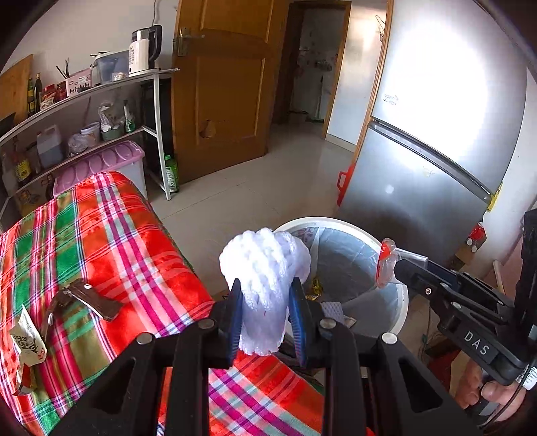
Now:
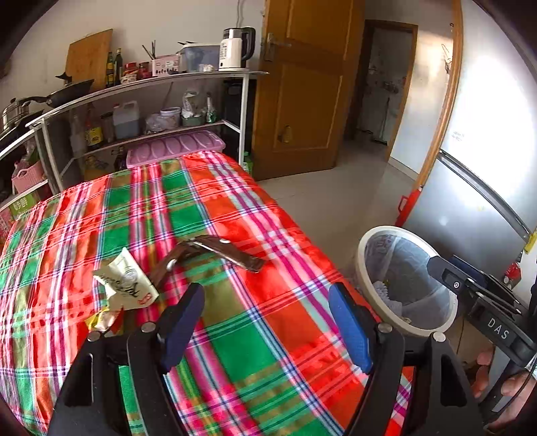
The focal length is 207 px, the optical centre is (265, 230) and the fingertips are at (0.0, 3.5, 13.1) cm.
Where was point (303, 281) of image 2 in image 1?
[164, 324]
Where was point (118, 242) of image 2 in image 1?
[24, 296]
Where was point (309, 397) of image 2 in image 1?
out of view
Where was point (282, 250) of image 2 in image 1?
[143, 287]
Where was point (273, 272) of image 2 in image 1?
[133, 316]
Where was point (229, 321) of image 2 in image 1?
[99, 373]
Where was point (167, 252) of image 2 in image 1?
[52, 303]
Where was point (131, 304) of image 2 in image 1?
[33, 360]
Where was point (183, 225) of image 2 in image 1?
[64, 270]
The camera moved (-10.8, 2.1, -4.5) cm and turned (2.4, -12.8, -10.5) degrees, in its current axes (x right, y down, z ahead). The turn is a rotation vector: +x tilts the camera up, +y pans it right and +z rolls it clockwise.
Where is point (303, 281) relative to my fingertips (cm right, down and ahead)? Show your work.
Same point in image 1: (164, 324)
Lens distortion: too large to triangulate
Depth by eye ~ 21.2 cm
Right of the camera ~ 4.1 cm
Down from the camera ~ 5.3 cm
Offset = (right, down, depth) - fingertips = (4.1, 5.3, 21.2) - (0.0, 3.5, 13.1) = (4.1, 1.8, 8.1) cm
Between the fingers? no
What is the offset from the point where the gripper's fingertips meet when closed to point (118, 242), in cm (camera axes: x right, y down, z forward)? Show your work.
Same point in image 1: (24, 296)
Lens distortion: too large to triangulate
Depth by eye ~ 22.2 cm
Right of the camera ~ -19.2 cm
Down from the camera ~ 1.5 cm
Offset = (right, down, depth) - fingertips = (-19.2, 1.5, 22.2) - (0.0, 3.5, 13.1) = (-19.2, -2.0, 9.1) cm
Between the fingers? no
